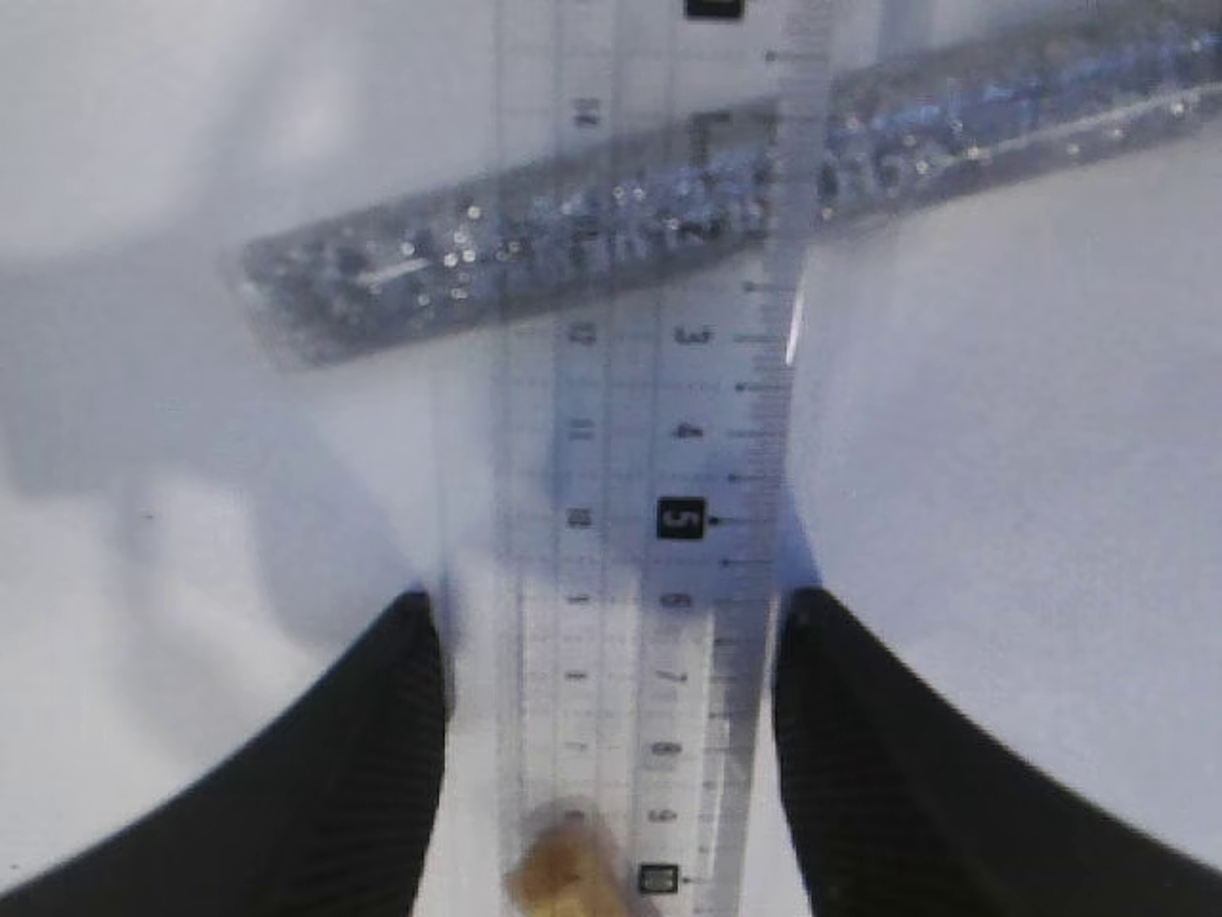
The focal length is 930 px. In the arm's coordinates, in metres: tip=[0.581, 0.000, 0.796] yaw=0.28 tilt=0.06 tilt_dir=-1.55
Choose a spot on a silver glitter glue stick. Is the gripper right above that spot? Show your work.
Silver glitter glue stick: at (728, 193)
Going straight down, the gripper lands at: (606, 618)
Error right in the image: about 0.012 m
Error up in the image: about 0.056 m
Image right, in the arm's axes = (cos(yaw), sin(yaw)) = (cos(0.28), sin(0.28)) = (0.961, 0.276)
Image up, in the arm's axes = (-sin(yaw), cos(yaw)) = (-0.276, 0.961)
Move = error right * image right + error up * image up = 0.012 * (0.961, 0.276) + 0.056 * (-0.276, 0.961) = (-0.004, 0.057) m
Goal = tip + move = (0.581, 0.000) + (-0.004, 0.057) = (0.577, 0.057) m
Distance to move = sqrt((-0.004)^2 + 0.057^2) = 0.057 m
Lined up (within 0.02 m)? 0.057 >= 0.02, so no
